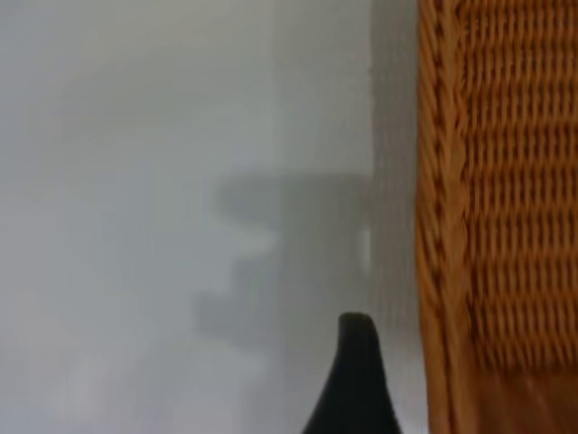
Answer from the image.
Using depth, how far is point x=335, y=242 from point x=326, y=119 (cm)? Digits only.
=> 7.5
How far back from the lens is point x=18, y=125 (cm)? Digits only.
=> 33.8
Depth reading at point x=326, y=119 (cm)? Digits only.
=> 33.4
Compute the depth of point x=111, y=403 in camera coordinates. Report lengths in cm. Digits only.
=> 32.8
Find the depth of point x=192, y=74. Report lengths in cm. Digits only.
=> 33.8
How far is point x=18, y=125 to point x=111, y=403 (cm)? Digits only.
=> 17.6
